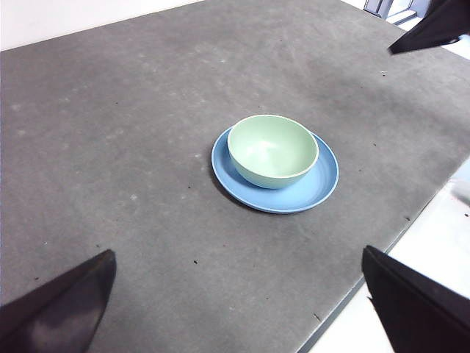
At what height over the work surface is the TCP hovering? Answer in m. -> About 0.278 m
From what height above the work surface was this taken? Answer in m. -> About 0.389 m
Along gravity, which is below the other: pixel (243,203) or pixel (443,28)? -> Pixel (243,203)
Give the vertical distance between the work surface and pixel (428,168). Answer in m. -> About 0.000 m
